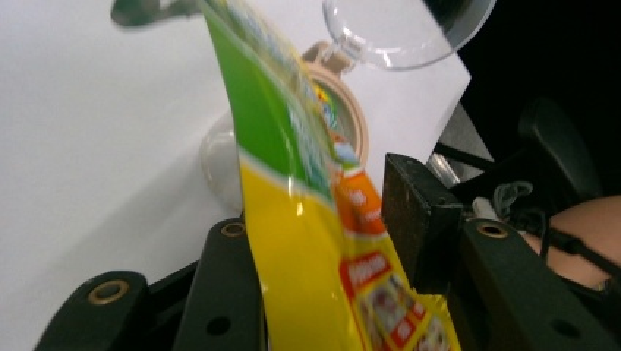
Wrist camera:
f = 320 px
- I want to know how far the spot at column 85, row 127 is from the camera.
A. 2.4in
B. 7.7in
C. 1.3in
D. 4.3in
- B
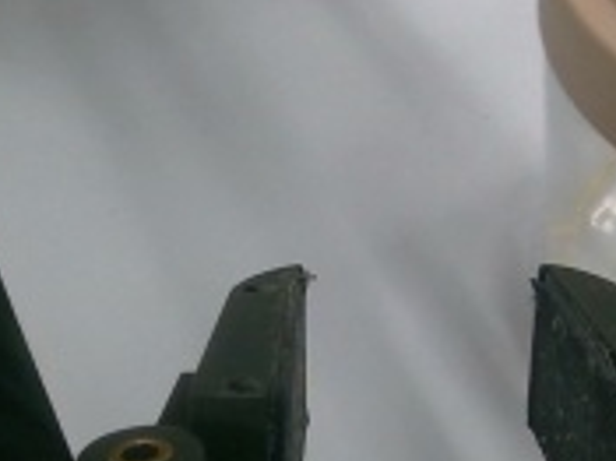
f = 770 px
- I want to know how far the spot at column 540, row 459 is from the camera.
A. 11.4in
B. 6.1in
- B
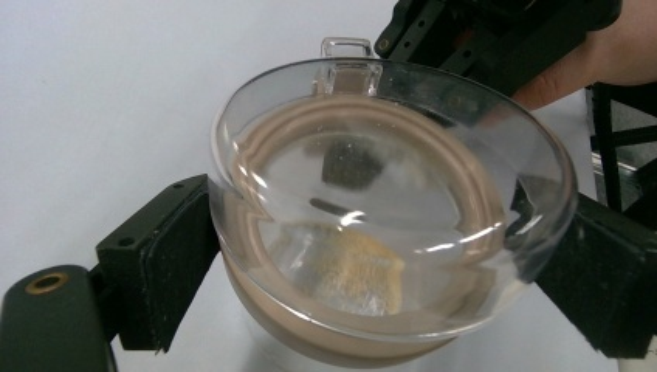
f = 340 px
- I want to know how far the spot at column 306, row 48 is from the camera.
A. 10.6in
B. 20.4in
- A
